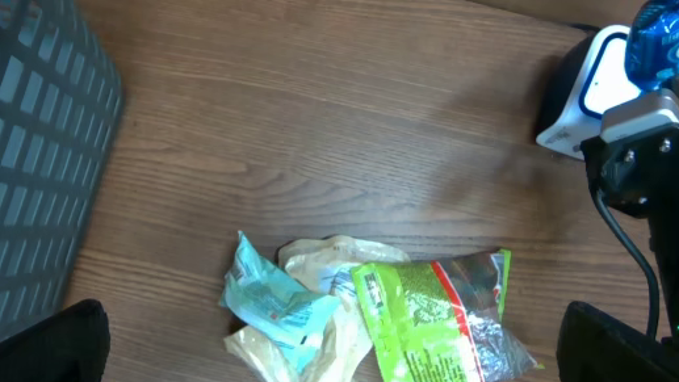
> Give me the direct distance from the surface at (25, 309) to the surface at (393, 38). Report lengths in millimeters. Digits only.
445
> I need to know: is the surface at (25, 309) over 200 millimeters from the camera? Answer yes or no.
Yes
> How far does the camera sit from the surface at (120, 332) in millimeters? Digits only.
426
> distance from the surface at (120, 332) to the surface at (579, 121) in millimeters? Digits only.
511
